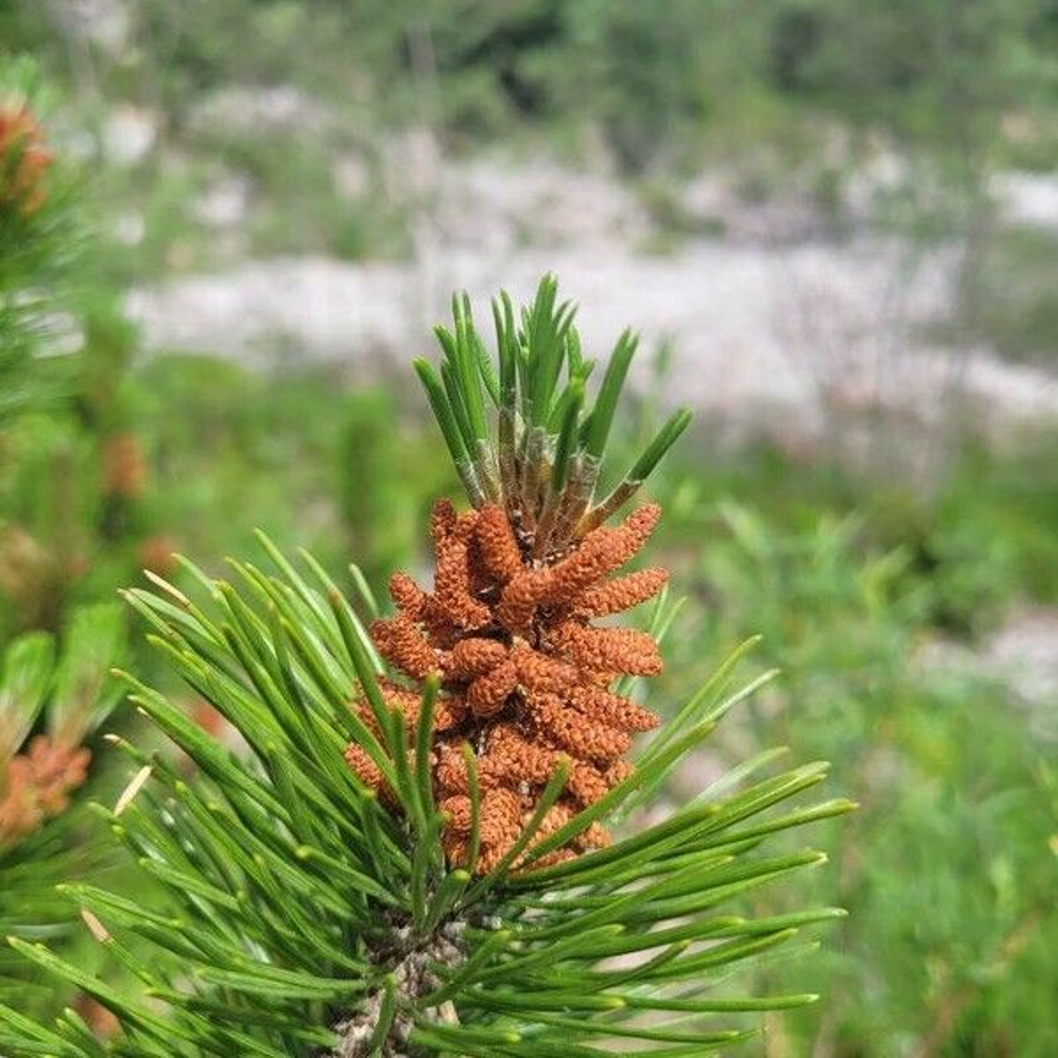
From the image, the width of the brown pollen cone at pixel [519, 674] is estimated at 0.032 metres.
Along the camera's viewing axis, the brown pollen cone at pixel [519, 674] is 0.207 metres out.
